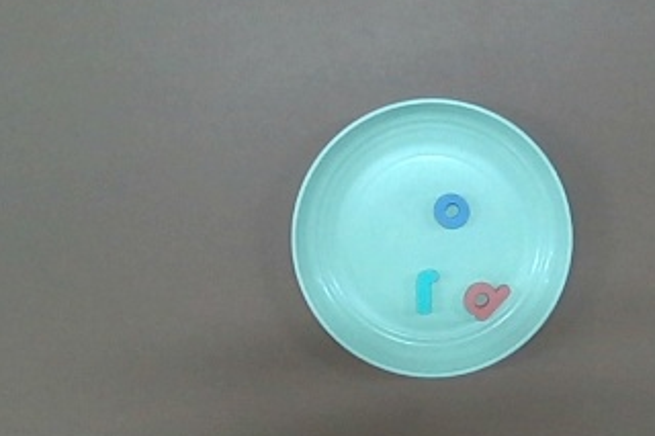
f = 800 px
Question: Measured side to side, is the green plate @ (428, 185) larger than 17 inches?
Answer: No.

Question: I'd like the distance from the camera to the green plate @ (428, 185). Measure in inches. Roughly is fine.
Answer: It's 23 inches away.

